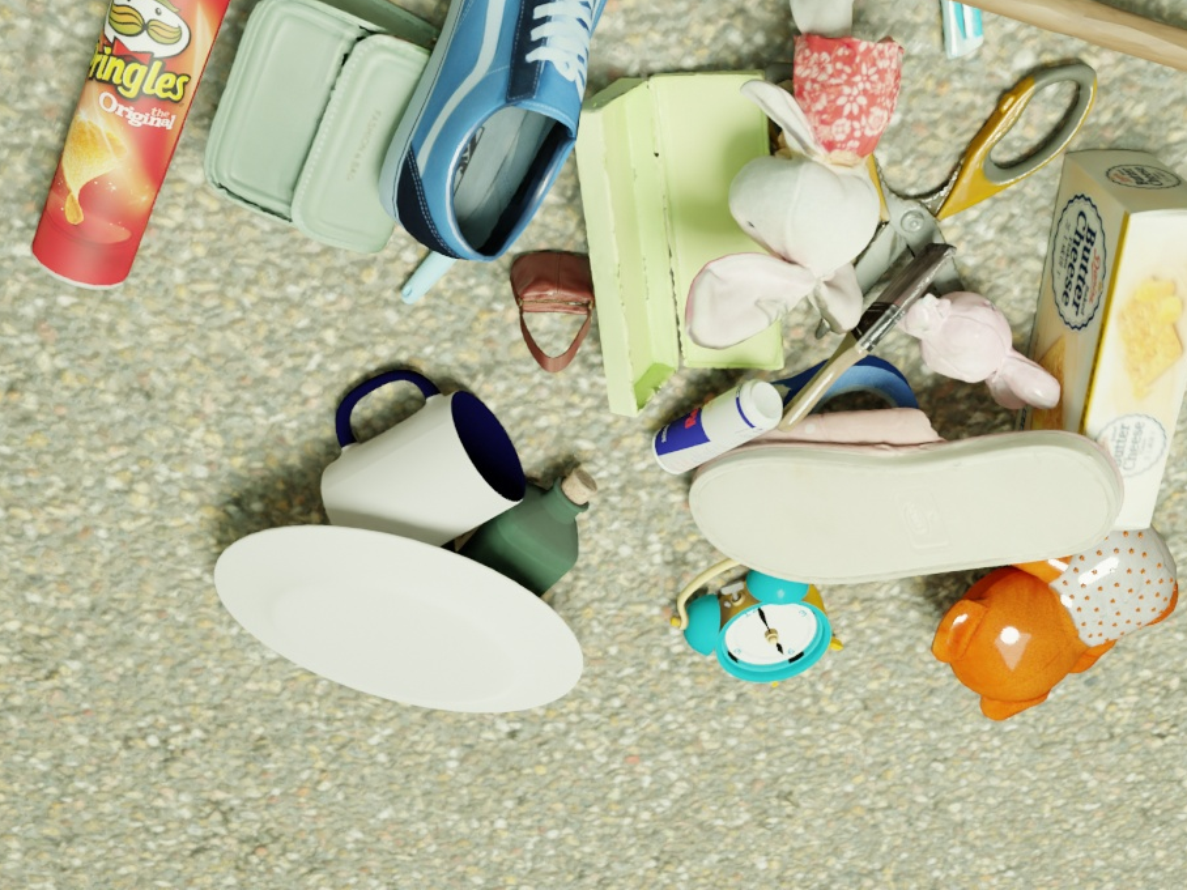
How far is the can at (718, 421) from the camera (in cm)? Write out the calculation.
Edges: (656, 459), (780, 394)
True size ≈ 8.7 cm
Apparent size = √((780 - 656)² + (459 - 394)²) = 140 px
Focal length ≈ 1200 px
Distance from the camera = focal length × true size / apparent size = 1200 × 8.7 / 140 = 74.6 cm
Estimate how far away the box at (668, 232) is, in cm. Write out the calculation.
Edges: (665, 73), (702, 368)
True size ≈ 17.3 cm
Apparent size = √((702 - 665)² + (368 - 73)²) = 297 px
Distance from the camera = focal length × true size / apparent size = 1200 × 17.3 / 297 = 69.9 cm
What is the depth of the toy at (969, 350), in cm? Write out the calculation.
Edges: (926, 294), (1020, 408)
True size ≈ 9.1 cm
Apparent size = √((1020 - 926)² + (408 - 294)²) = 148 px
Distance from the camera = focal length × true size / apparent size = 1200 × 9.1 / 148 = 73.8 cm
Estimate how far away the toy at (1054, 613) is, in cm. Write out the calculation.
Edges: (957, 677), (1161, 538)
True size ≈ 17.4 cm
Apparent size = √((1161 - 957)² + (677 - 538)²) = 247 px
Distance from the camera = focal length × true size / apparent size = 1200 × 17.4 / 247 = 84.5 cm
